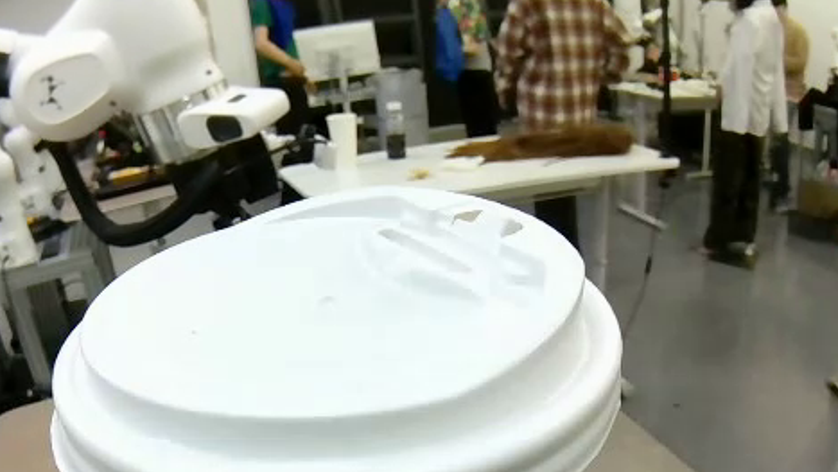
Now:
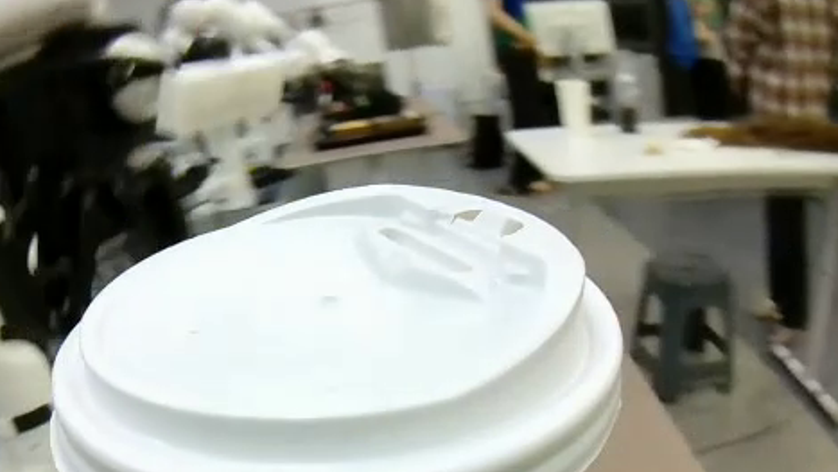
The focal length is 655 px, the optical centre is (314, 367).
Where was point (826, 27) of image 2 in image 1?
[593, 38]
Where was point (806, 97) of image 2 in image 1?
[573, 103]
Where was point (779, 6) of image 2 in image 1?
[547, 22]
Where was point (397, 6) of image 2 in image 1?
hidden
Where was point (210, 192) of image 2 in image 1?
out of view
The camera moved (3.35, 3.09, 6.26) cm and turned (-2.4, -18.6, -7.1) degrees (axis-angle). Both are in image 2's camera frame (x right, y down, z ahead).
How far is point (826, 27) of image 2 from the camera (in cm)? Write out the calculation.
In image 1: (593, 38)
Lens distortion: too large to triangulate
Estimated depth ≈ 151.5 cm
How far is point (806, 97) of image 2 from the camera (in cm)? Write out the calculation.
In image 1: (573, 103)
Lens distortion: too large to triangulate
Estimated depth ≈ 167.5 cm
